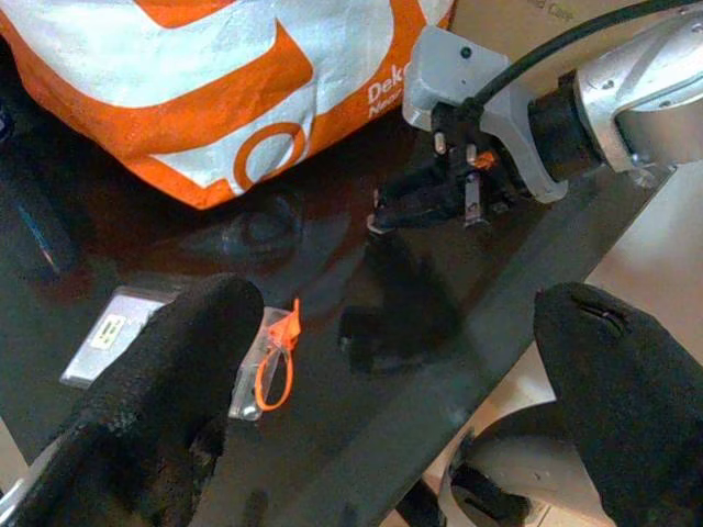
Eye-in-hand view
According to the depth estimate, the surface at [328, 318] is 25.8 cm from the camera.
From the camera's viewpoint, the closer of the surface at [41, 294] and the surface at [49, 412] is the surface at [49, 412].
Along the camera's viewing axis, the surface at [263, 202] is 30.0 cm out.
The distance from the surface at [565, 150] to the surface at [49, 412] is 27.3 cm.
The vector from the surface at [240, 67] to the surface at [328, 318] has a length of 14.5 cm.
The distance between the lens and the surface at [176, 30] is 20.5 cm.
